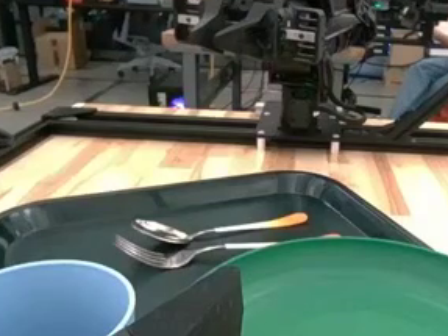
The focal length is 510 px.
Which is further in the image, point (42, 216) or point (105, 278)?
point (42, 216)

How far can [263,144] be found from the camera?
2.502 feet

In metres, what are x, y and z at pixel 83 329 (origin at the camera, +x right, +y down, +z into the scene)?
(-0.066, 0.077, 0.250)

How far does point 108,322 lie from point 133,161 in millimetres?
474

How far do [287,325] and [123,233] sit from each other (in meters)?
0.209

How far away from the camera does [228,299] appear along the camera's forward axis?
91 millimetres

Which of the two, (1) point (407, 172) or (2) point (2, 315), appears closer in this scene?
(2) point (2, 315)

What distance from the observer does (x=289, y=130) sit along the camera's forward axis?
76.4 centimetres

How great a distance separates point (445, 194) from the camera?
1.961 feet

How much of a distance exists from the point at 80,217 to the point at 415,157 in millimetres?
474

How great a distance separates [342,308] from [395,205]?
228 millimetres

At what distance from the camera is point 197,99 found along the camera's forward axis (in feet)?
7.445

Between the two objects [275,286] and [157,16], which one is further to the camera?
[157,16]

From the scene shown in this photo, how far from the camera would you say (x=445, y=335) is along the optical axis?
34.3 centimetres

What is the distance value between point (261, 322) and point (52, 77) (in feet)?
13.870

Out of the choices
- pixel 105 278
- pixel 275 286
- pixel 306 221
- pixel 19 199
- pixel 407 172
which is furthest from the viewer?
pixel 407 172

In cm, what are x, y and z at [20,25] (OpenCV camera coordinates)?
(-145.6, -103.3, 404.9)

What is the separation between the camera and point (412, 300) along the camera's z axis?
38.2cm

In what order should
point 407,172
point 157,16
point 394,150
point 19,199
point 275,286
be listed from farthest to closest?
point 157,16
point 394,150
point 407,172
point 19,199
point 275,286

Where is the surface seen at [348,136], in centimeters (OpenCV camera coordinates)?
(19.1, -4.7, 75.4)

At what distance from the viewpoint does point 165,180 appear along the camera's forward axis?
2.093 feet

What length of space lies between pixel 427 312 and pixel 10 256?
35.5cm

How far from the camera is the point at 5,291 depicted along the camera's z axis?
0.245m
